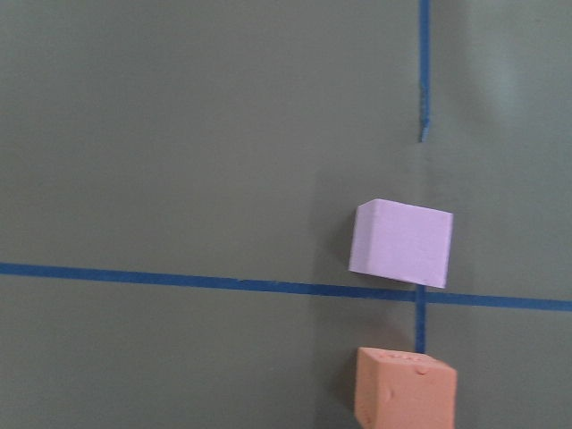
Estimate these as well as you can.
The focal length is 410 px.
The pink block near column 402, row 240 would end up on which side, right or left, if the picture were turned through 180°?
left

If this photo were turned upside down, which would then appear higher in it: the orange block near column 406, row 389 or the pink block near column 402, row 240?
the orange block

